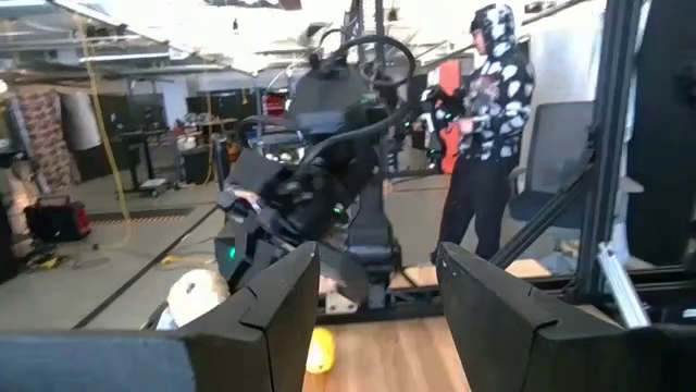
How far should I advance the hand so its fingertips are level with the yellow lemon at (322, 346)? 11 in.
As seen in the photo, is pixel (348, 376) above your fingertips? No.
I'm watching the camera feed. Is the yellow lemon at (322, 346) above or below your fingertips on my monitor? Below.
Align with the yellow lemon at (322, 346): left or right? Left.
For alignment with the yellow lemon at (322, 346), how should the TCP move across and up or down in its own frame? Left 2 in / down 11 in.
